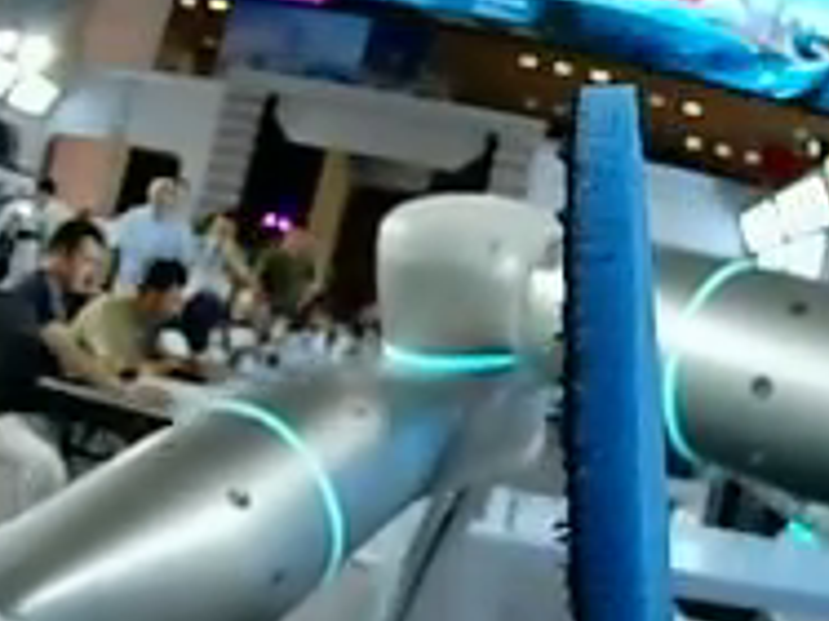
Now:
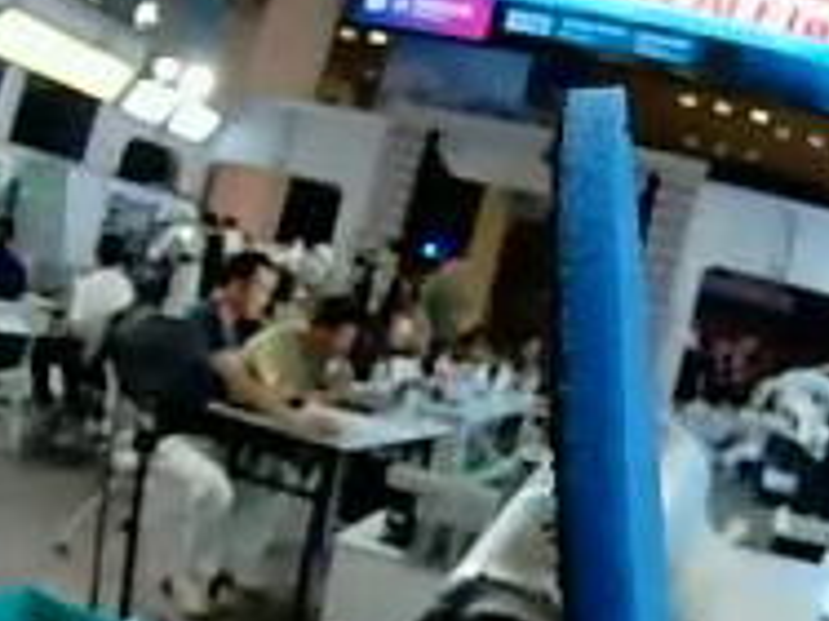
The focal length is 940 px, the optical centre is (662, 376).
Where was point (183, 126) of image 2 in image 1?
[22, 99]
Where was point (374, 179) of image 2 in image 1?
[212, 147]
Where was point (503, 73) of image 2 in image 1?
[342, 36]
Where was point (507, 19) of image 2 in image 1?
out of view
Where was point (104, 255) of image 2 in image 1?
out of view
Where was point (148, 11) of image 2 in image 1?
out of view
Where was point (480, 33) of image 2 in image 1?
out of view
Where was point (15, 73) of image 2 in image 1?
out of view
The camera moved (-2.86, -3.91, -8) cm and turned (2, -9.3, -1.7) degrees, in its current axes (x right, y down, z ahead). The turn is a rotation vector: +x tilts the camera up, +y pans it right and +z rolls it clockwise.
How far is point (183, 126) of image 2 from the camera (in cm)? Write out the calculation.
Match in image 1: (22, 99)
Lens distortion: too large to triangulate
Depth by eye ≈ 606.6 cm
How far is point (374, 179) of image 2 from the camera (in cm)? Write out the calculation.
Match in image 1: (212, 147)
Lens distortion: too large to triangulate
Depth by eye ≈ 611.9 cm
